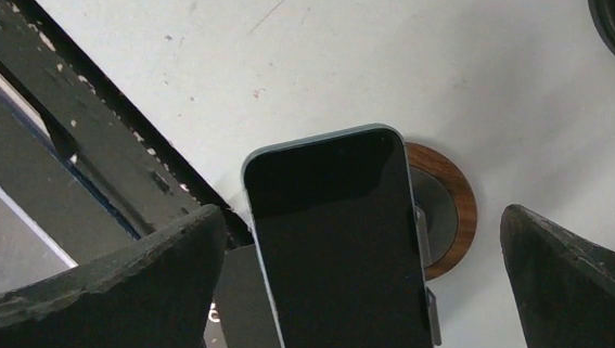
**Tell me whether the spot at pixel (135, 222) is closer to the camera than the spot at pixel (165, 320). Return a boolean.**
false

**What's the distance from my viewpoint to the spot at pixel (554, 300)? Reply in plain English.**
Looks like 3.9 inches.

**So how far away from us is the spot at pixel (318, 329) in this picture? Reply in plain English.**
Estimated at 8.5 inches.

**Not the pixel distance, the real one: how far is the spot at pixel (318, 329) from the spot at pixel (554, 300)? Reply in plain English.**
Close to 5.2 inches.

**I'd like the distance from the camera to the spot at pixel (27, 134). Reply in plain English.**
Roughly 14.0 inches from the viewpoint.

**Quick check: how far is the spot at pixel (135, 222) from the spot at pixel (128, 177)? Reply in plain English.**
Close to 1.4 inches.

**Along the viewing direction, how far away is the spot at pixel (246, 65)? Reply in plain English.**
Maybe 11.6 inches.

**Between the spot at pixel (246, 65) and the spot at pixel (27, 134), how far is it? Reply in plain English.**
Looks like 7.0 inches.

